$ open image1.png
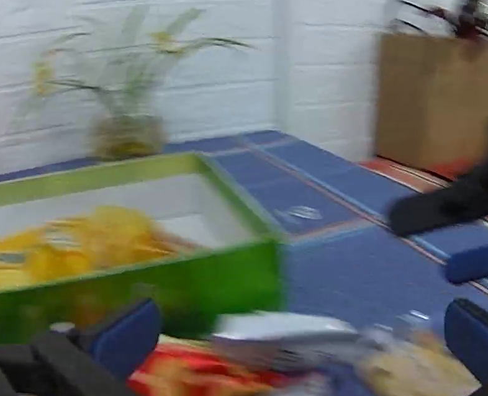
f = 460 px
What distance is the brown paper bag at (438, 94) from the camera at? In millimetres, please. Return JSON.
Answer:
{"result_mm": 764}
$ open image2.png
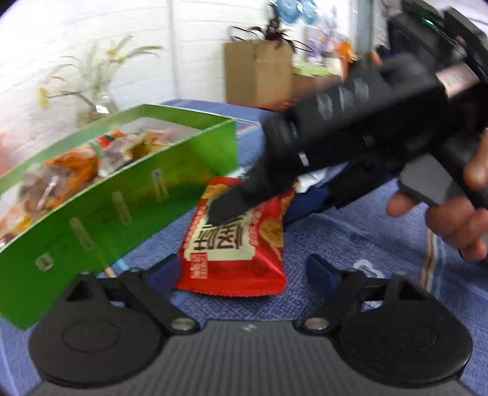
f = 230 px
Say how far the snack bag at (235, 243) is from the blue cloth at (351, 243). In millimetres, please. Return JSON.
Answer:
{"result_mm": 99}
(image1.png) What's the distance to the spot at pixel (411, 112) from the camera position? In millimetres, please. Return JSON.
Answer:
{"result_mm": 803}
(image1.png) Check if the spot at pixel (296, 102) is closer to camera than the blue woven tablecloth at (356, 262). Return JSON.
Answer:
{"result": false}
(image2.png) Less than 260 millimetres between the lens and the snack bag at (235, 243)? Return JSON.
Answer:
{"result": true}
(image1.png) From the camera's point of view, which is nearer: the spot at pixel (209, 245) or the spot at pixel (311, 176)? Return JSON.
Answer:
{"result": "spot at pixel (209, 245)"}
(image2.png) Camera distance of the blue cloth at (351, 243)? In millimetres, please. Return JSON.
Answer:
{"result_mm": 173}
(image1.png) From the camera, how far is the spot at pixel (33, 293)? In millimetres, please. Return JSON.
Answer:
{"result_mm": 250}
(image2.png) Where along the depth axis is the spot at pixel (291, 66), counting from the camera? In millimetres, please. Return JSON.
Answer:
{"result_mm": 785}
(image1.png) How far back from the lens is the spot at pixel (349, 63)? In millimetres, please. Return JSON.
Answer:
{"result_mm": 848}
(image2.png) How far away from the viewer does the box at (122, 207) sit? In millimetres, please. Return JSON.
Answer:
{"result_mm": 147}
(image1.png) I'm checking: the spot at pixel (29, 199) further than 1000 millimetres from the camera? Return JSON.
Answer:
{"result": false}
